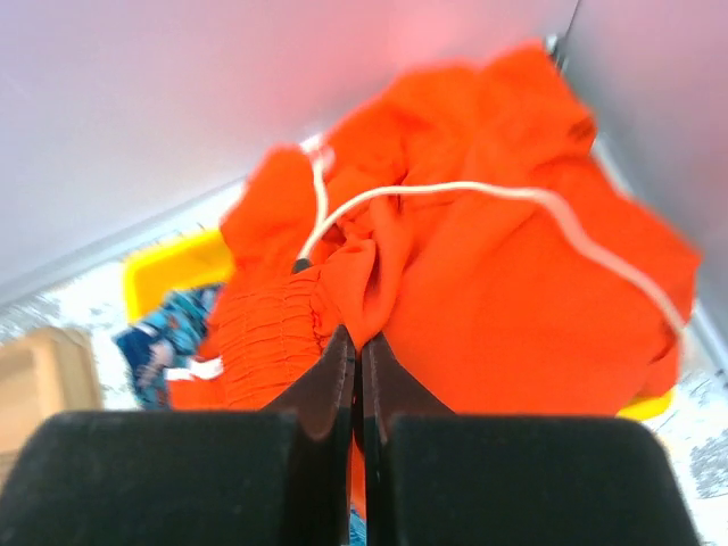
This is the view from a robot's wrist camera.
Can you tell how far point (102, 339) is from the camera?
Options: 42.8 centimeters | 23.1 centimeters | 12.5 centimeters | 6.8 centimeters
42.8 centimeters
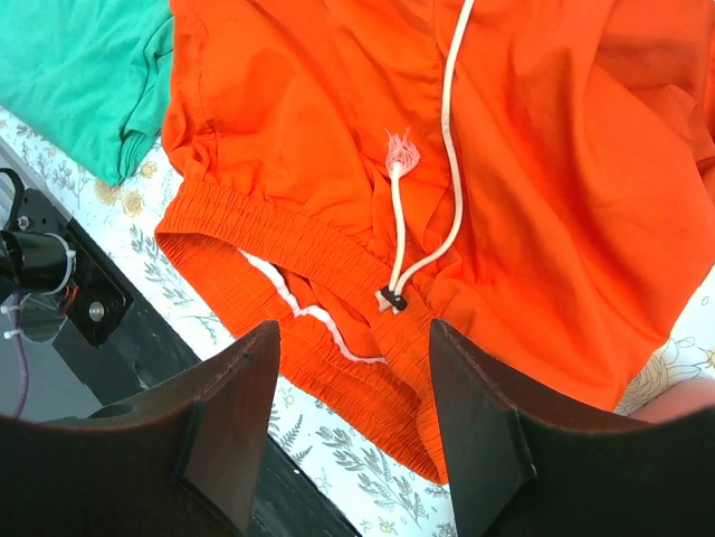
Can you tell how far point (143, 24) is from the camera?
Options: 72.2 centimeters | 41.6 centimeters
41.6 centimeters
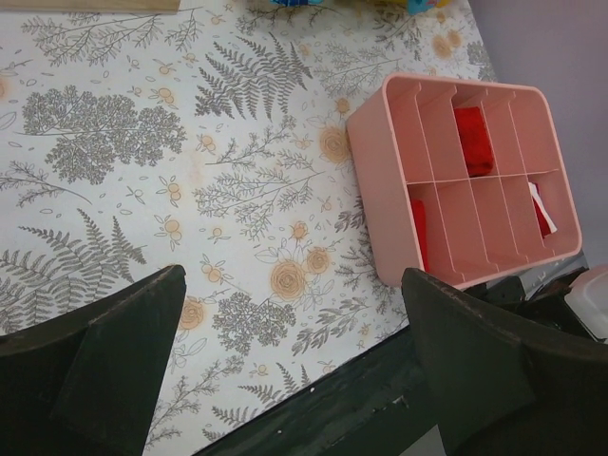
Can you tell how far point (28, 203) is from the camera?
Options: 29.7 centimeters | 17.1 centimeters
29.7 centimeters
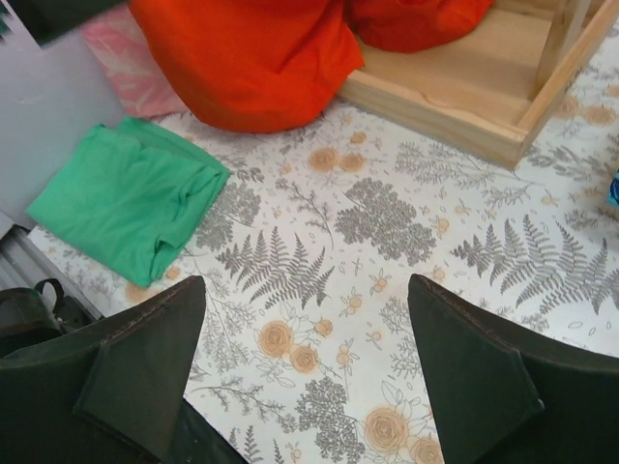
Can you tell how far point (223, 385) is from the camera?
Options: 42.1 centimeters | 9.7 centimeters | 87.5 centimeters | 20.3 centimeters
42.1 centimeters
